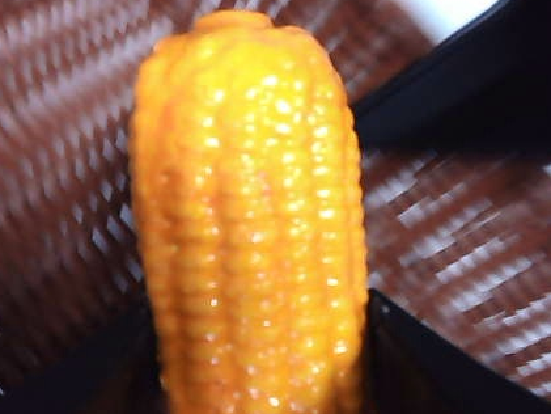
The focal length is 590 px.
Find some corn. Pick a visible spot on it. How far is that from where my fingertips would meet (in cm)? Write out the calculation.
Where the fingertips would meet: at (263, 311), depth ~ 13.3 cm
Corn: at (251, 256), depth ~ 10.6 cm
Ahead = object depth - fingertip depth = 10.6 - 13.3 = -2.7 cm
Right of the fingertips ~ -0.2 cm
Down from the fingertips ~ -1.5 cm
Total distance = sqrt(ahead**2 + right**2 + down**2) = sqrt((-2.7)**2 + (-0.2)**2 + (-1.5)**2) = 3.1 cm
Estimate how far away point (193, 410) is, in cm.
10.9
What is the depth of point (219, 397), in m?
0.108
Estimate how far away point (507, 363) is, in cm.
22.8
